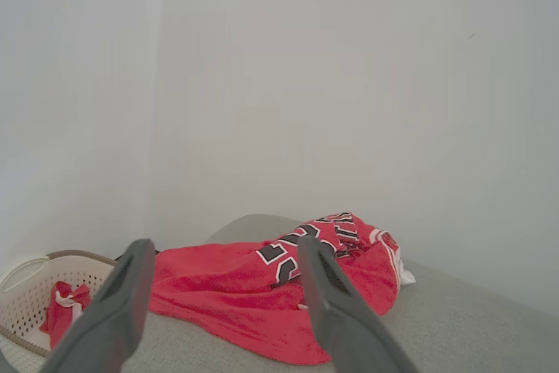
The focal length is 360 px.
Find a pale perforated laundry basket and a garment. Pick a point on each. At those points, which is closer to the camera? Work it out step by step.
Pale perforated laundry basket: pixel (16, 301), depth ≈ 68.8 cm
Garment: pixel (225, 284), depth ≈ 38.4 cm
Depths: 38.4 < 68.8
Answer: garment
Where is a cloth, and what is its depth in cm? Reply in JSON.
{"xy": [70, 299], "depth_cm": 74.5}
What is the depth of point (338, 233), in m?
0.440
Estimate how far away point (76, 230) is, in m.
0.808
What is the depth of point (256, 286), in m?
0.379
